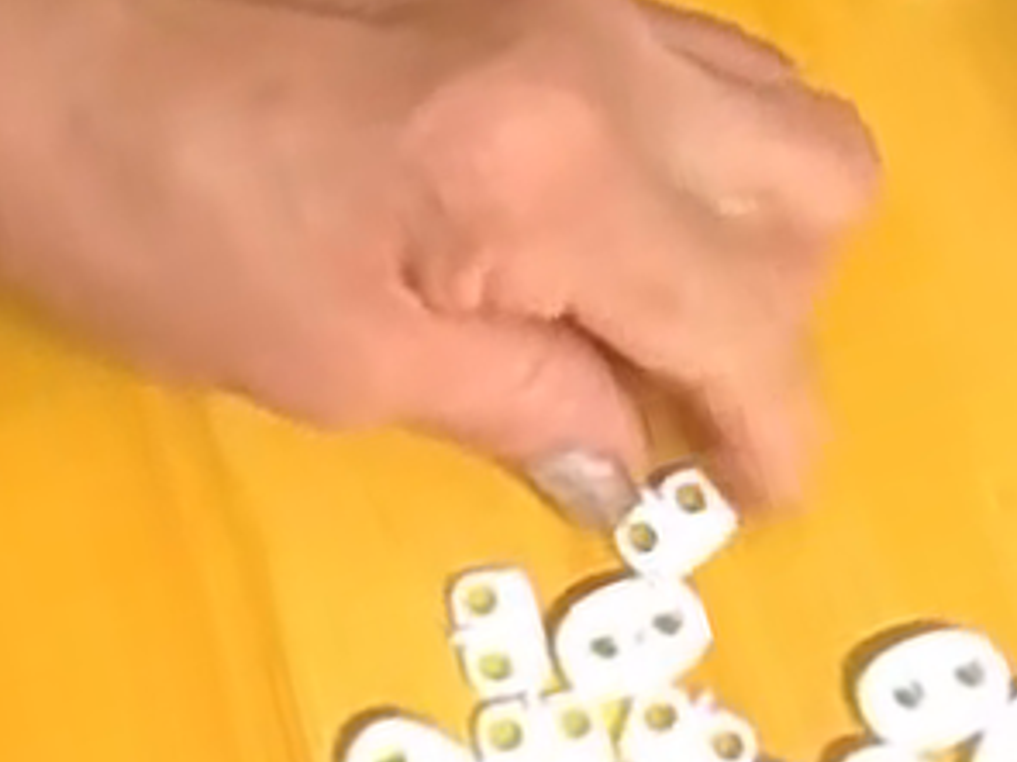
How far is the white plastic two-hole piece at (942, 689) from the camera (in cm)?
34.5
